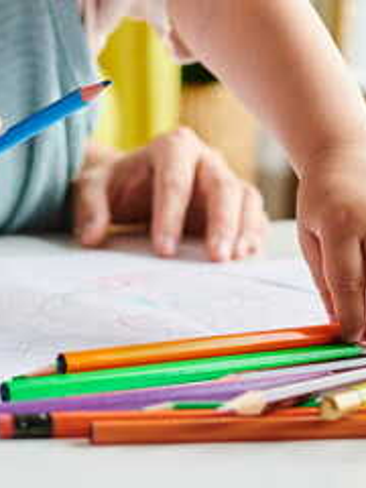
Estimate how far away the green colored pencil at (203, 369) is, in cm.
50.5
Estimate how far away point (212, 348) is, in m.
0.544
